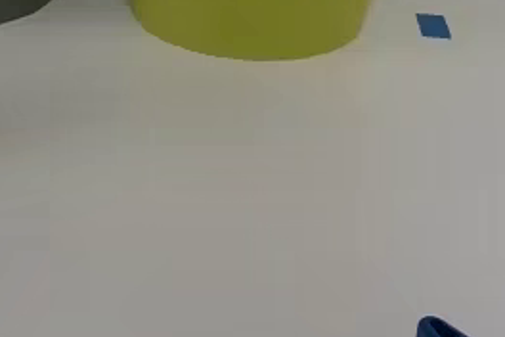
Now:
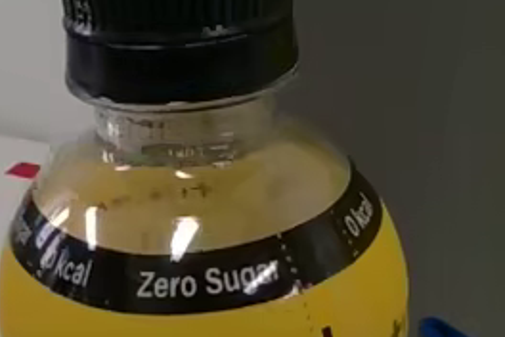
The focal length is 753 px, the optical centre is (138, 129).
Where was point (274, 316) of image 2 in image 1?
out of view
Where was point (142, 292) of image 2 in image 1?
out of view
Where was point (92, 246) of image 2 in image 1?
out of view
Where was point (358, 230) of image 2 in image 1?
out of view
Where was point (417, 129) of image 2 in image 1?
out of view
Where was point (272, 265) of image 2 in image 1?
out of view
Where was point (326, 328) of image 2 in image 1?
out of view
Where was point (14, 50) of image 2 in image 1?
out of view
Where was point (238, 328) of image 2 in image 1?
out of view
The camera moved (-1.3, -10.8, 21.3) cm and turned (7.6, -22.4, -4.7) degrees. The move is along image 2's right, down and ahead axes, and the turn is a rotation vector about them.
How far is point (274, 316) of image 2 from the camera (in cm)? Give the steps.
Same point in image 1: out of view, so can't triangulate
Depth by eye ≈ 8.9 cm
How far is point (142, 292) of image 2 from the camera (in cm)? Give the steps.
Same point in image 1: out of view, so can't triangulate
Depth by eye ≈ 9.0 cm
